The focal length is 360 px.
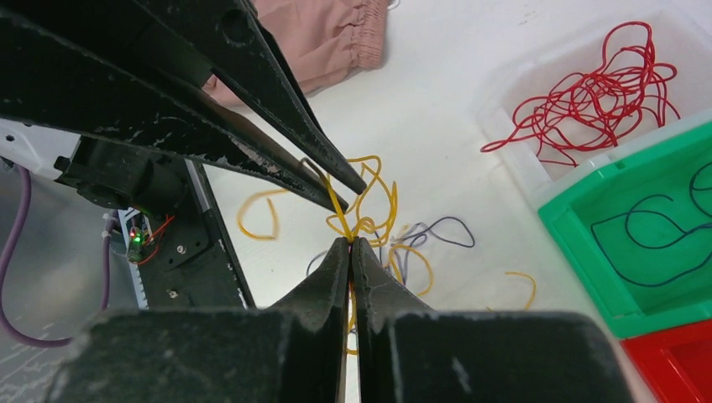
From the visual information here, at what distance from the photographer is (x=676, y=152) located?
280 mm

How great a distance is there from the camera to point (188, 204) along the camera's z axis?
1.526 feet

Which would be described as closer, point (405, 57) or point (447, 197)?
point (447, 197)

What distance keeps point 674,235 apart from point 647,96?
13.7 centimetres

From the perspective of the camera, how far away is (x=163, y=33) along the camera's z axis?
0.297 ft

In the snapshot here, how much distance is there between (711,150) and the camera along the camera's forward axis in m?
0.306

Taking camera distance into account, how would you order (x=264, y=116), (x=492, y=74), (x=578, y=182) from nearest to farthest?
1. (x=264, y=116)
2. (x=578, y=182)
3. (x=492, y=74)

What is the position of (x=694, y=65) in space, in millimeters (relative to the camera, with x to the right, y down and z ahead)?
(289, -116, 306)

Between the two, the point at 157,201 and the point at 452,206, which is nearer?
the point at 452,206

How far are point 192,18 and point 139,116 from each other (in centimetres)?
2.7

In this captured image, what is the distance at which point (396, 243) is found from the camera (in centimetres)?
38.7

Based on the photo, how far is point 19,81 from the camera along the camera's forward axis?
0.230 feet

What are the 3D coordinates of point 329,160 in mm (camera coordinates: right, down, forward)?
(-9, -15, 130)

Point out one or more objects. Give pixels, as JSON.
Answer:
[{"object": "yellow cable", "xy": [363, 224]}]

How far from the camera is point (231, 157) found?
0.110 m

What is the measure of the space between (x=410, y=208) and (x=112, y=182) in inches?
12.05

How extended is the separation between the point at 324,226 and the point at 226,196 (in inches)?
5.70

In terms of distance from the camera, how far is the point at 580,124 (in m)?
0.374
